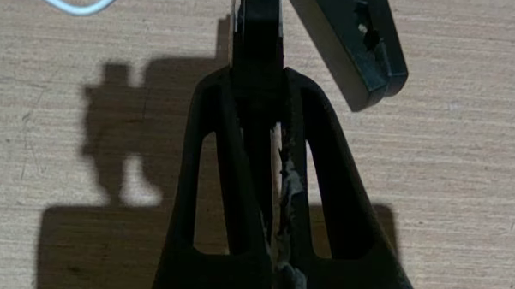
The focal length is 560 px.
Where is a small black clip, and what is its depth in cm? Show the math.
Location: (346, 26)
Edges: (312, 39), (393, 16)
Span in pixels = √((393 - 312)² + (39 - 16)²) = 84 px
Actual span ≈ 2.8 cm
Depth = focal length × actual span / span in pixels = 560 × 2.8 / 84 = 18.7 cm
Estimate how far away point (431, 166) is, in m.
0.193
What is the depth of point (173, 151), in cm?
18.5
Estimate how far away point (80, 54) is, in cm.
19.4
